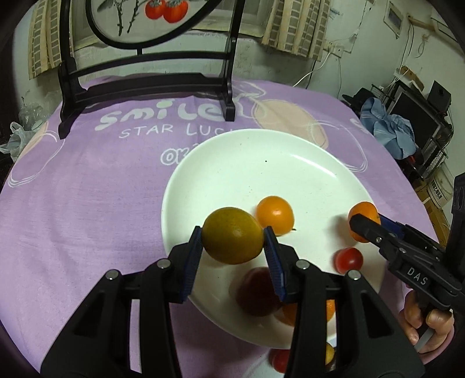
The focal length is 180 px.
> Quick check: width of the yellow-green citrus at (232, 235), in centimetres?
roughly 3.7 cm
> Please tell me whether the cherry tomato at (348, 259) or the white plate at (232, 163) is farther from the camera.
The white plate is further.
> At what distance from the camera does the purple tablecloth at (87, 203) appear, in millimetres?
Its depth is about 154 mm.
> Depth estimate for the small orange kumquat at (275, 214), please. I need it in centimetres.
The depth is 15.0 cm.
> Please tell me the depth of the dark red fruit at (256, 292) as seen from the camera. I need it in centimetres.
The dark red fruit at (256, 292) sits about 10.1 cm away.
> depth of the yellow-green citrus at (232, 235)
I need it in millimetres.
98 mm or so.
